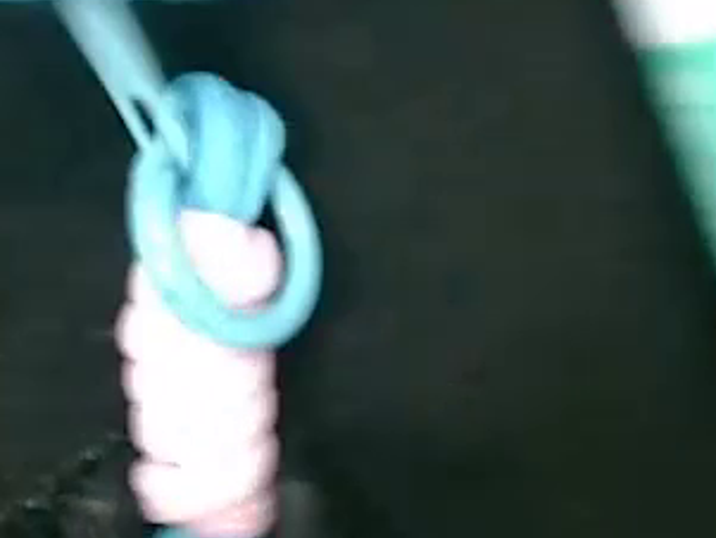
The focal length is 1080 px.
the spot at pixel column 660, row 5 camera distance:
10.1 cm.
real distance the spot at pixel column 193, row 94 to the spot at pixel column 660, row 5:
4.3 cm.
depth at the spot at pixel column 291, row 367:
12.1 cm.
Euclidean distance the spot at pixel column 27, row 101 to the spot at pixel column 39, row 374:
3.0 cm.
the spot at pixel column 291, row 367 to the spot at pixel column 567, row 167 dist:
3.7 cm.
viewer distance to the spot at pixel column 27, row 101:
11.1 cm.
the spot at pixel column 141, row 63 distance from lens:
10.5 cm.
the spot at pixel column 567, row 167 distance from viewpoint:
12.1 cm.
